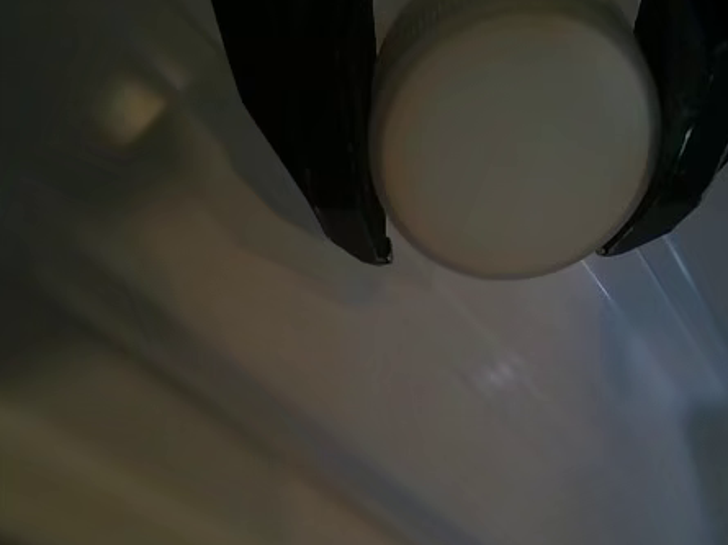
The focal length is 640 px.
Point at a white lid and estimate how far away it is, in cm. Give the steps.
Location: (514, 138)
Edge pixels: (370, 143), (651, 81)
Size in the image = √((651 − 370)² + (143 − 81)²) = 288 px
Real size ≈ 3.4 cm
Distance = focal length × real size / size in the image = 640 × 3.4 / 288 = 7.6 cm
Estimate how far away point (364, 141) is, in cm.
7.9
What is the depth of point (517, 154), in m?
0.077
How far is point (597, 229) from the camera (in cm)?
8.4
